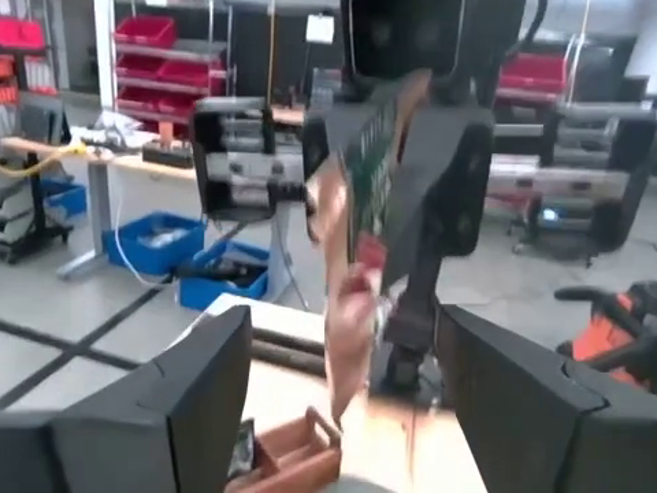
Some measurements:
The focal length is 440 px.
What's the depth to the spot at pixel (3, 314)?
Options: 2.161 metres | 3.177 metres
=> 2.161 metres
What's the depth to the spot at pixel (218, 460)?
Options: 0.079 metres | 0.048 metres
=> 0.079 metres
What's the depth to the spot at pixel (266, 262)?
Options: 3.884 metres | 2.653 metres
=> 2.653 metres
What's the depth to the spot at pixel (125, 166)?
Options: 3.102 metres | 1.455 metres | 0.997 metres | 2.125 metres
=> 2.125 metres
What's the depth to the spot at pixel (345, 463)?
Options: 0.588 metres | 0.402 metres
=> 0.588 metres
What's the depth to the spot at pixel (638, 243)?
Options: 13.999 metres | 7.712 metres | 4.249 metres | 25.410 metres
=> 4.249 metres
